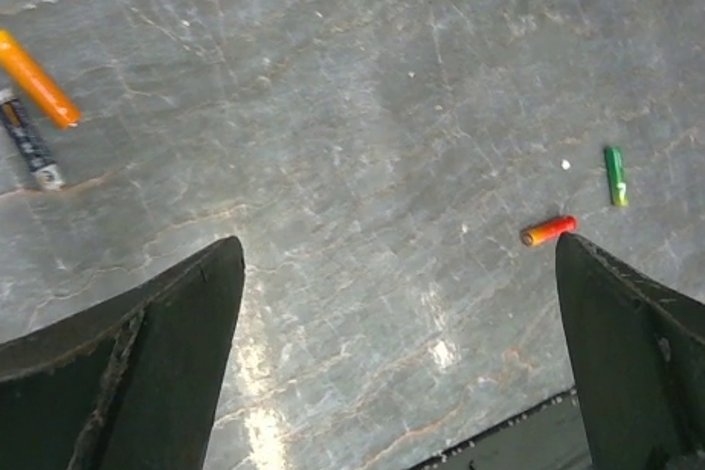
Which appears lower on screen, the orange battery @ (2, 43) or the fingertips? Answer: the fingertips
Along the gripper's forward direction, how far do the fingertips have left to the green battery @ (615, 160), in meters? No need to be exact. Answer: 0.20 m
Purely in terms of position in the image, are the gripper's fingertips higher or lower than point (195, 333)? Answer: higher
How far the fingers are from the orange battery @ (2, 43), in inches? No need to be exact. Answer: 7 in
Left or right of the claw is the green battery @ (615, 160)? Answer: right
